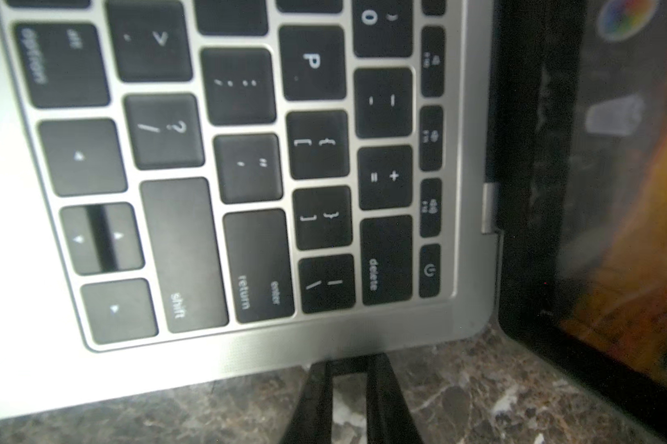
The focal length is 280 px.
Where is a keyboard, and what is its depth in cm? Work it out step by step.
Pixel: (239, 90)
Edges: (32, 152), (457, 152)
Apparent size = 457 - 32 = 425 px
Physical size: about 10.0 cm
Depth = focal length * physical size / apparent size = 280 * 10.0 / 425 = 6.6 cm
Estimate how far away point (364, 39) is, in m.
0.07
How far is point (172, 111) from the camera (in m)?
0.06
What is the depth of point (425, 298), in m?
0.08
